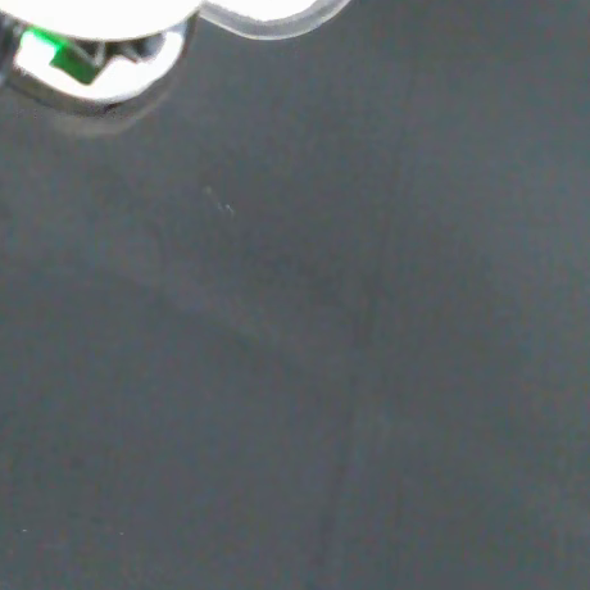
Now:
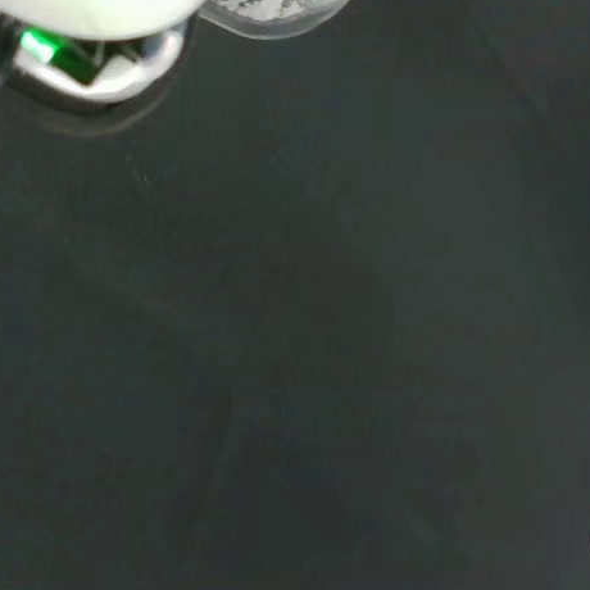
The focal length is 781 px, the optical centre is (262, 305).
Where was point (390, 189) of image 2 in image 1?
[490, 173]
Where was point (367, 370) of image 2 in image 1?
[496, 363]
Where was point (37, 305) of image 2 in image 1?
[139, 344]
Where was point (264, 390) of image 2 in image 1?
[385, 398]
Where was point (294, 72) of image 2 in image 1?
[365, 76]
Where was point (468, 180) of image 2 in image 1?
[579, 149]
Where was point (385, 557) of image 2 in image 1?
[551, 559]
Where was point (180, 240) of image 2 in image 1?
[271, 260]
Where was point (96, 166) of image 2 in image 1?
[177, 202]
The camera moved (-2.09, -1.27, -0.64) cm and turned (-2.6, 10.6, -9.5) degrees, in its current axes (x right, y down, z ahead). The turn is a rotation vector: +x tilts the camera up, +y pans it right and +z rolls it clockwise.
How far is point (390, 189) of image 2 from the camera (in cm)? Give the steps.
Same point in image 1: (490, 173)
Lens distortion: small
Corrected for the turn = (490, 173) rotated by (2.6, -10.6, 9.5) degrees = (362, 169)
Parallax in x = 362 - 390 = -28 px
Pixels from centre = 362 - 262 = 100 px
Depth = (focal length * move right - pixels from centre * move ahead) / parallax = (781 * (-2.09) - 100 * (-0.64)) / (-28) = (-1632.29 - (-64)) / (-28) = -1568.29 / (-28) = 56.0 cm
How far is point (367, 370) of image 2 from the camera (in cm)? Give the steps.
Same point in image 1: (496, 363)
Lens distortion: small
Corrected for the turn = (496, 363) rotated by (2.6, -10.6, 9.5) degrees = (336, 351)
Parallax in x = 336 - 367 = -31 px
Pixels from centre = 336 - 262 = 74 px
Depth = (focal length * move right - pixels from centre * move ahead) / parallax = (781 * (-2.09) - 74 * (-0.64)) / (-31) = (-1632.29 - (-47.36)) / (-31) = -1584.93 / (-31) = 51.1 cm
